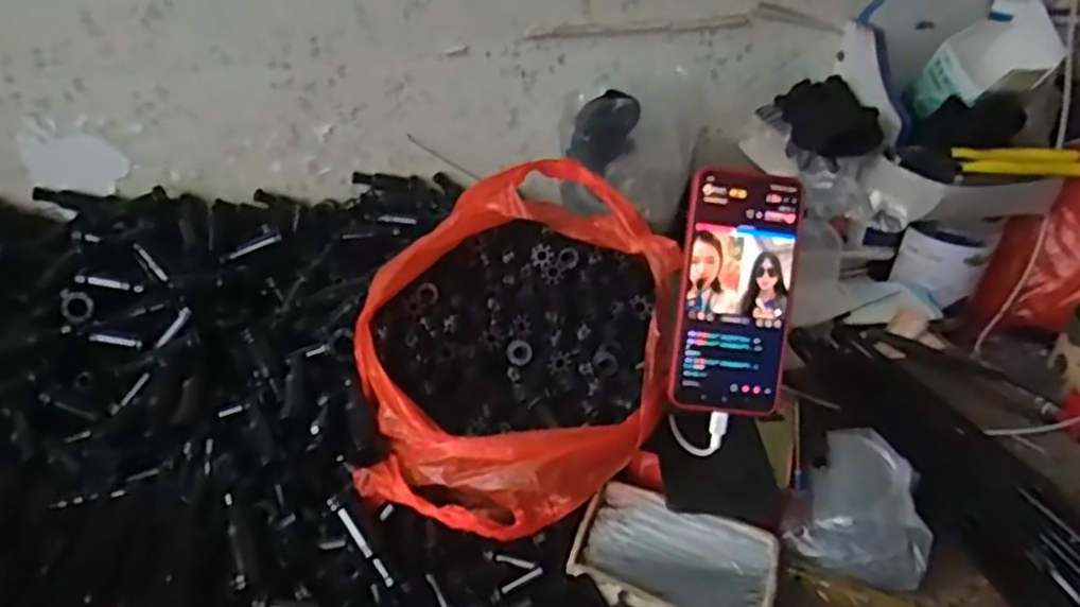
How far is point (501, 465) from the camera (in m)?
0.46
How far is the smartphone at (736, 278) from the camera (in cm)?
51.1
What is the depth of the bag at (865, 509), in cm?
54.6
